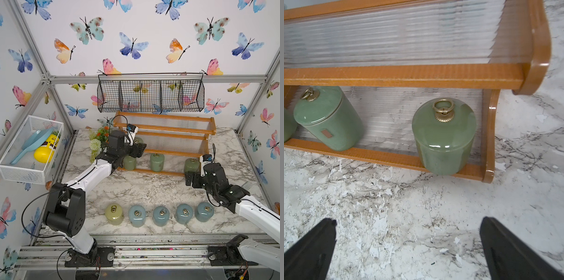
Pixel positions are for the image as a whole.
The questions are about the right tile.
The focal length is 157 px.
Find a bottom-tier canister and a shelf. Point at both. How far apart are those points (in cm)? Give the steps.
Bottom-tier canister: at (444, 135), depth ≈ 17.2 cm
Shelf: at (372, 75), depth ≈ 15.7 cm
Gap across the image ≈ 9.4 cm
Depth gap = 17.2 − 15.7 = 1.5 cm
Distance = √(gap across the image² + depth gap²) = √(9.4² + 1.5²) = 9.5 cm
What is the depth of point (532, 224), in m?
0.208
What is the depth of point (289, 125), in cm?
32.0
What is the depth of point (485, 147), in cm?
22.8
